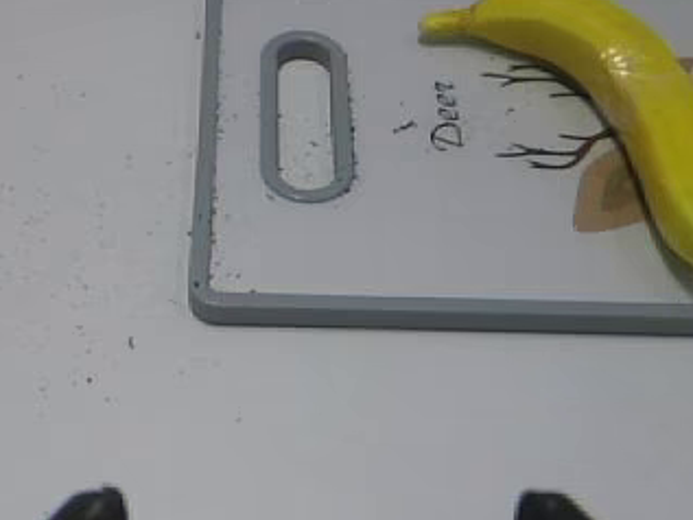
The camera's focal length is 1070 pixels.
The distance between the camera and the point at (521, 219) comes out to 45.0 cm.
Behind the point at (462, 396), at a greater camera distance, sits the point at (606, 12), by 9.2 cm.
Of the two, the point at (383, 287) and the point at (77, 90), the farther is the point at (77, 90).
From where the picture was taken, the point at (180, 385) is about 39.3 cm away.
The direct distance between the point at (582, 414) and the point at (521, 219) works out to 9.2 cm.
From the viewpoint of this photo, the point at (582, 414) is 39.5 cm away.
